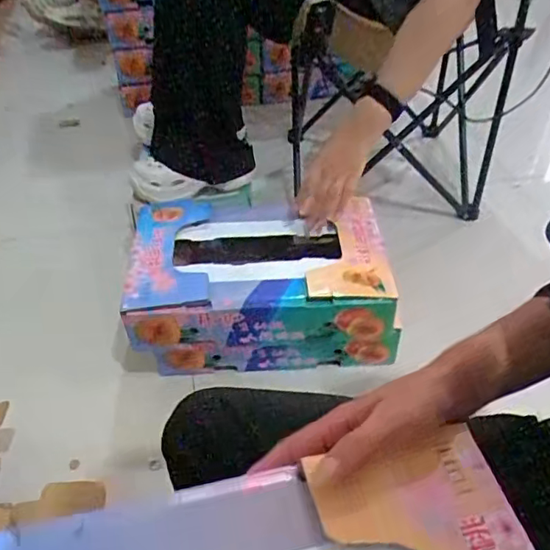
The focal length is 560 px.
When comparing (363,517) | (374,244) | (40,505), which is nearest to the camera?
(363,517)

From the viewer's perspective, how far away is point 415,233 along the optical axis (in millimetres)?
1229

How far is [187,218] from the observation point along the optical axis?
0.923 m

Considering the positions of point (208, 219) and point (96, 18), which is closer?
point (208, 219)

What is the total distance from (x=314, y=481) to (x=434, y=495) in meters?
0.080

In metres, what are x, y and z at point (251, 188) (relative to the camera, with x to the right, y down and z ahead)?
(-0.052, -0.190, 1.222)

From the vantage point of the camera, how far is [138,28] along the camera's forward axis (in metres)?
1.336

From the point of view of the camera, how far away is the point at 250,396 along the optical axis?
619mm

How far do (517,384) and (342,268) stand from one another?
0.426 metres

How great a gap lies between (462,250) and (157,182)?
2.506 ft

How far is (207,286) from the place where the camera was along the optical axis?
820 mm

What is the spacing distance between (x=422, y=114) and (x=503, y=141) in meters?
0.262

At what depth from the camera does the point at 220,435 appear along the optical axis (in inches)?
24.16

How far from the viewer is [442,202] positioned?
4.113 ft

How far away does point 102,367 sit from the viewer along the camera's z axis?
1.262 meters

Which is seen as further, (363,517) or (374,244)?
(374,244)

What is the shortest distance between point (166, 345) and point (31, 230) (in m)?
0.543

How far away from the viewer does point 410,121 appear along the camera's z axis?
3.464 feet

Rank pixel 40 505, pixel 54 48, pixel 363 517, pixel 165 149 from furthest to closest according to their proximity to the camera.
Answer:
pixel 54 48
pixel 165 149
pixel 40 505
pixel 363 517

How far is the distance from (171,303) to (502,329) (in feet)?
1.609

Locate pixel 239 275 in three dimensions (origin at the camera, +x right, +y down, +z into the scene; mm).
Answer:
(-54, 1, 841)

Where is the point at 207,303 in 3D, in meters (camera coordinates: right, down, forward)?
(-0.098, 0.042, 0.803)
